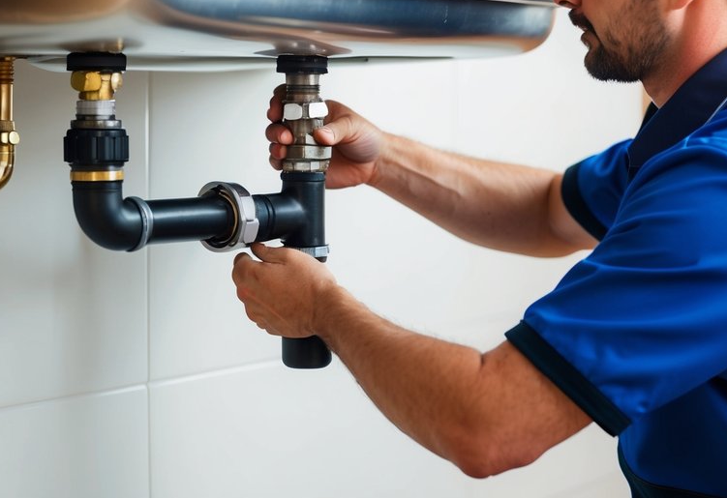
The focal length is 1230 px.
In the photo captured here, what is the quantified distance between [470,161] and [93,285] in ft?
1.36

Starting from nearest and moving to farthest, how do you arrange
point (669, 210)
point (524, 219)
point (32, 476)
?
point (669, 210), point (32, 476), point (524, 219)

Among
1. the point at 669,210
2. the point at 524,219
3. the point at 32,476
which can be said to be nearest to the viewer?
the point at 669,210

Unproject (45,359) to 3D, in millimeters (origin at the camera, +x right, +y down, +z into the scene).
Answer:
(-277, 96, 1098)

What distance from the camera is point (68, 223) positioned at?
110cm

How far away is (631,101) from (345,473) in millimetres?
647

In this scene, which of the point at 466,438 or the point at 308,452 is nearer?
the point at 466,438

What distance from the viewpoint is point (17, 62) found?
3.47ft

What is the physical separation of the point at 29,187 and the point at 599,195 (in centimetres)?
55

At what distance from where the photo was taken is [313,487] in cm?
134

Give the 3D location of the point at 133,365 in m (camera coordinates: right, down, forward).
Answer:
(-0.21, 0.11, 1.17)

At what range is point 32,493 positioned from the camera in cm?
110

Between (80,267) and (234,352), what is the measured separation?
0.20 m

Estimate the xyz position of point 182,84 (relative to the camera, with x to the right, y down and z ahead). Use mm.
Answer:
(-172, -156, 1175)

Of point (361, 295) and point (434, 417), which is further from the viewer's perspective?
point (361, 295)

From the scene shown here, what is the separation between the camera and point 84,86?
0.90 meters

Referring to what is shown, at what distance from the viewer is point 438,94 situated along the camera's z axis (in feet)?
4.60

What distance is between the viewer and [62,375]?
1.11 meters

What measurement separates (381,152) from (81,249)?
0.97ft

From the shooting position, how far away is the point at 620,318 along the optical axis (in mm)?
777

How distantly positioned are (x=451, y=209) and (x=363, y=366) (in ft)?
1.37

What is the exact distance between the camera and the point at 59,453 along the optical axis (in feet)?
3.67

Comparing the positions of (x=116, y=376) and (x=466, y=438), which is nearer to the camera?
(x=466, y=438)
